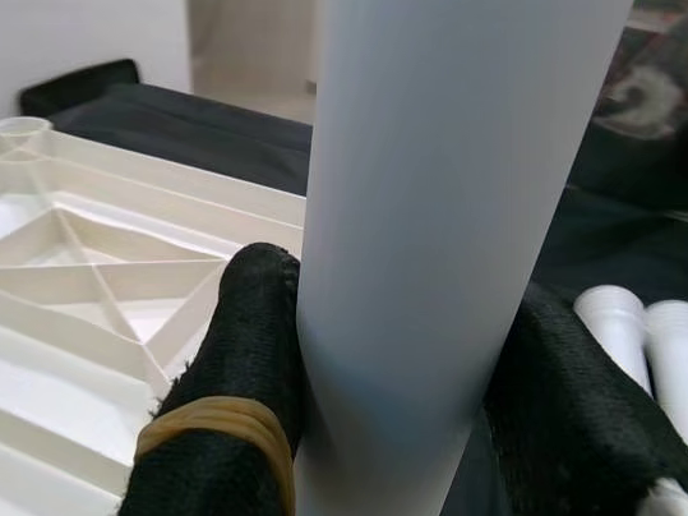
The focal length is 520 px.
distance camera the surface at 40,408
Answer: 28.1 centimeters
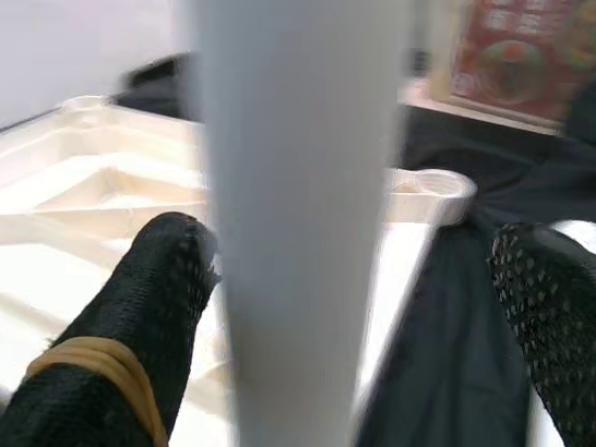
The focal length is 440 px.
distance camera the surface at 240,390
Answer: 9.6 centimeters
